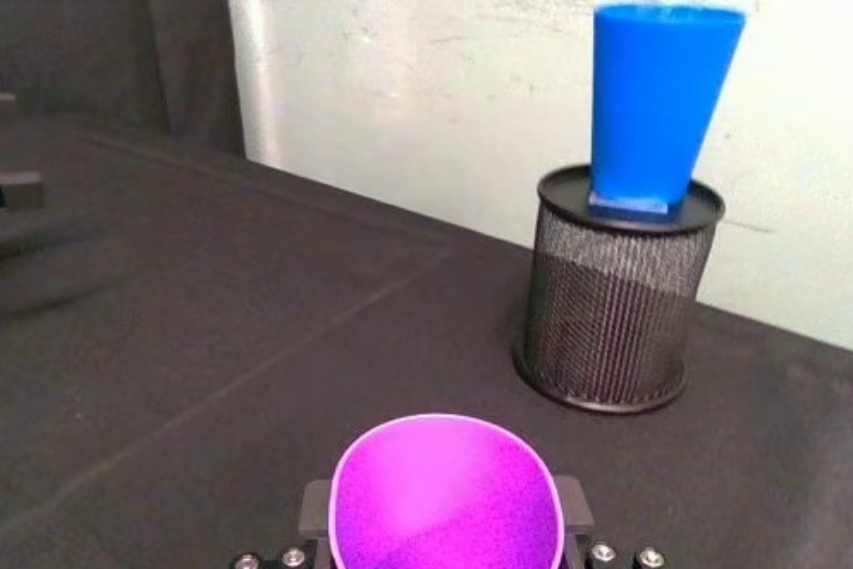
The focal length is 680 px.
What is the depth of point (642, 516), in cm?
27.0
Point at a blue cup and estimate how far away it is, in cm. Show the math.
Location: (662, 55)
Edge pixels: (593, 103), (712, 111)
Apparent size = √((712 − 593)² + (111 − 103)²) = 119 px
Actual size ≈ 4.9 cm
Depth = focal length × actual size / apparent size = 680 × 4.9 / 119 = 28.0 cm
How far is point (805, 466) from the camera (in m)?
0.295
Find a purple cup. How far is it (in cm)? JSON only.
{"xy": [446, 509], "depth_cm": 17.1}
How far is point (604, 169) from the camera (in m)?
0.314
